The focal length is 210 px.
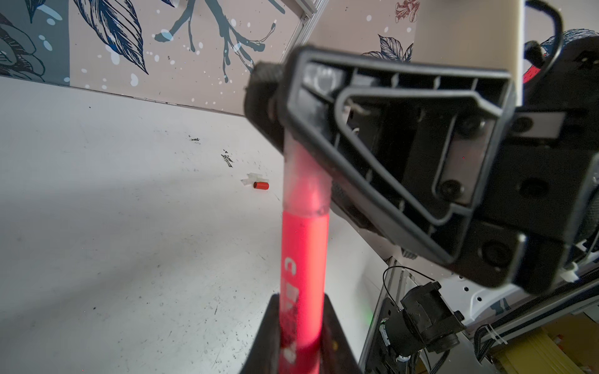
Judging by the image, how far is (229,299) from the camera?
0.309m

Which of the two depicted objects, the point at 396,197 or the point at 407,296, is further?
the point at 407,296

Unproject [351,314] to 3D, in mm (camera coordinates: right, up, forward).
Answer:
(108, -251, 426)

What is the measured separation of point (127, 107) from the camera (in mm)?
473

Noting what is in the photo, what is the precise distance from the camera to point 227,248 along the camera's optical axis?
367mm

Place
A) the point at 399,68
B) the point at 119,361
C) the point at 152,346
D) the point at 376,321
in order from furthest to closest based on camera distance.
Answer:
the point at 376,321
the point at 152,346
the point at 119,361
the point at 399,68

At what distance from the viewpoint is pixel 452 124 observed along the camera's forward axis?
0.076m

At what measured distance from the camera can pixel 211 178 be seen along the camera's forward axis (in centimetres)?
47.0

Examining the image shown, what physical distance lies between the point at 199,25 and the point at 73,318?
2.031ft

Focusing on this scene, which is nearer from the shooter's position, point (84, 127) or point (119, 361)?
point (119, 361)

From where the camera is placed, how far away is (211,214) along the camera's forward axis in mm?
400

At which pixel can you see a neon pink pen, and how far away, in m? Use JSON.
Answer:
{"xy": [304, 259], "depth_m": 0.064}

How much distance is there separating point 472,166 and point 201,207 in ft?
1.337

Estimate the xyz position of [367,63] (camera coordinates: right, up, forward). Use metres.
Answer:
(0.019, 0.030, 0.057)

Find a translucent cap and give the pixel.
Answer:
(306, 181)

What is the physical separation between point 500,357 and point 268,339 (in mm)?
848

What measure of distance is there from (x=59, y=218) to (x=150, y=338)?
18.0 centimetres

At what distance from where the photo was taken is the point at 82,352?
0.651ft

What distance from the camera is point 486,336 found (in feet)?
1.901
